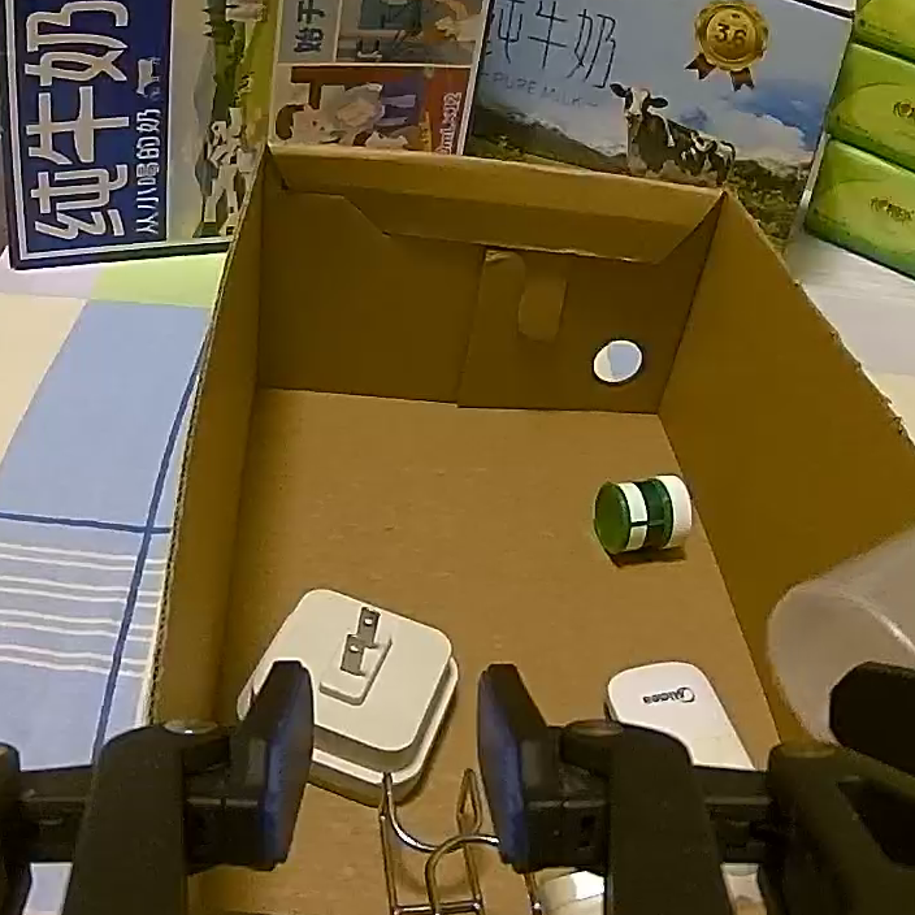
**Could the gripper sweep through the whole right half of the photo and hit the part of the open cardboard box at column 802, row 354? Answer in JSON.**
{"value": "yes"}

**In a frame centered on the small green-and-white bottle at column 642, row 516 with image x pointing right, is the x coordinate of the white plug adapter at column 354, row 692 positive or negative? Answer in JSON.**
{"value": "negative"}

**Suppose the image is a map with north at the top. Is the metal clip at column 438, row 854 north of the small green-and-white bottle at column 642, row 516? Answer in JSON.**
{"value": "no"}

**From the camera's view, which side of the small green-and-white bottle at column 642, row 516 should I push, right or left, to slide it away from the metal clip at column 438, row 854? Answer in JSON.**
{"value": "left"}

